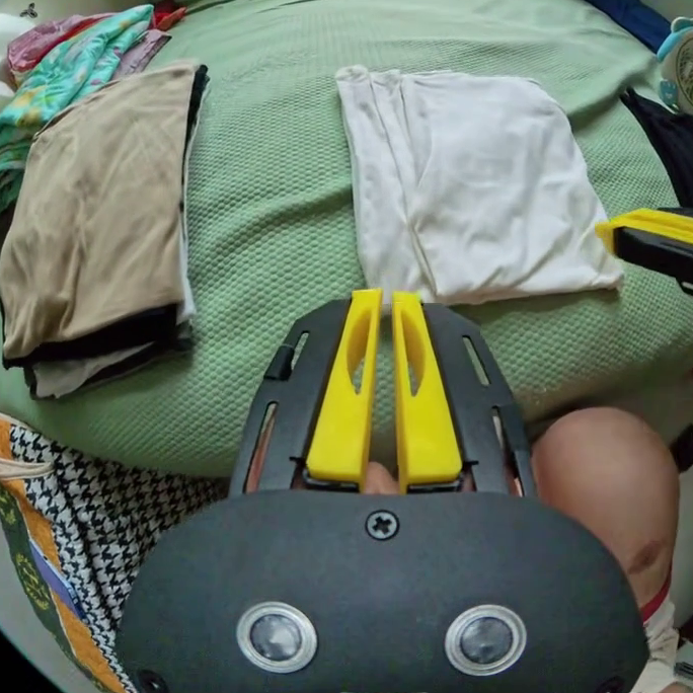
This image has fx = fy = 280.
Which would the camera see as farther away: the spot at pixel <457, 216> or the spot at pixel <295, 404>?
A) the spot at pixel <295, 404>
B) the spot at pixel <457, 216>
Answer:
B)
Which would the camera see as farther away: the spot at pixel <165, 309> or the spot at pixel <229, 173>?
A) the spot at pixel <229, 173>
B) the spot at pixel <165, 309>
Answer:
A)
Taking depth into account, what's the distance between the spot at pixel <457, 216> and the spot at pixel <487, 196>?
A) 7.5 centimeters
B) 5.1 centimeters
C) 3.5 centimeters
Answer:
C)
What's the depth to the spot at pixel <379, 84>?
A) 11.8 centimeters
B) 21.3 centimeters
C) 6.5 centimeters
Answer:
B)
Please tell me the depth of the spot at pixel <402, 118> as seen from the camera.
A) 11.7 centimeters
B) 61.6 centimeters
C) 20.4 centimeters
D) 35.5 centimeters
Answer:
C)
Depth to the spot at pixel <487, 196>, please.
A) 18.8 centimeters
B) 38.0 centimeters
Answer:
A)
